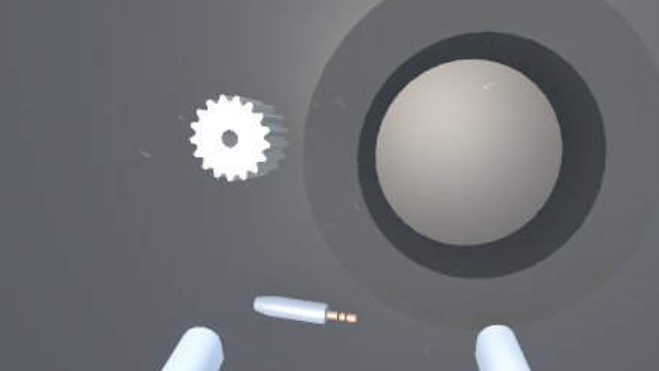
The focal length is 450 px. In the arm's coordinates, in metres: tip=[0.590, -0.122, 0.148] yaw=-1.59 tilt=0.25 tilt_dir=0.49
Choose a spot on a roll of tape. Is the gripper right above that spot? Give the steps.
Roll of tape: at (588, 107)
Where the gripper would land: (371, 292)
Gap right in the picture ≈ 0.075 m
Gap up in the picture ≈ 0.076 m
Picture right, in the arm's axes = (cos(yaw), sin(yaw)) = (cos(-1.59), sin(-1.59)) = (-0.019, -1.000)
Picture up, in the arm's axes = (-sin(yaw), cos(yaw)) = (1.000, -0.019)
Move = gap right × picture right + gap up × picture up = 0.075 × (-0.019, -1.000) + 0.076 × (1.000, -0.019) = (0.075, -0.076) m
Goal = tip + move = (0.590, -0.122) + (0.075, -0.076) = (0.665, -0.198) m
Distance to move = √(0.075² + (-0.076)²) = 0.107 m
Lined up (within 0.02 m)? 0.107 ≥ 0.02, so no
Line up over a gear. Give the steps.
Gear: at (250, 138)
Where the gripper would land: (371, 292)
Gap right in the picture ≈ -0.042 m
Gap up in the picture ≈ 0.068 m
Picture right, in the arm's axes = (cos(yaw), sin(yaw)) = (cos(-1.59), sin(-1.59)) = (-0.019, -1.000)
Picture up, in the arm's axes = (-sin(yaw), cos(yaw)) = (1.000, -0.019)
Move = gap right × picture right + gap up × picture up = -0.042 × (-0.019, -1.000) + 0.068 × (1.000, -0.019) = (0.069, 0.041) m
Goal = tip + move = (0.590, -0.122) + (0.069, 0.041) = (0.659, -0.081) m
Distance to move = √(0.069² + 0.041²) = 0.080 m
Already lined up (within 0.02 m)? 0.080 ≥ 0.02, so no
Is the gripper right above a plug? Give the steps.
Plug: at (299, 310)
Where the gripper would land: (371, 292)
Gap right in the picture ≈ -0.031 m
Gap up in the picture ≈ -0.007 m
Picture right, in the arm's axes = (cos(yaw), sin(yaw)) = (cos(-1.59), sin(-1.59)) = (-0.019, -1.000)
Picture up, in the arm's axes = (-sin(yaw), cos(yaw)) = (1.000, -0.019)
Move = gap right × picture right + gap up × picture up = -0.031 × (-0.019, -1.000) + (-0.007) × (1.000, -0.019) = (-0.006, 0.031) m
Goal = tip + move = (0.590, -0.122) + (-0.006, 0.031) = (0.584, -0.091) m
Distance to move = √((-0.006)² + 0.031²) = 0.032 m
Lined up (within 0.02 m)? 0.032 ≥ 0.02, so no
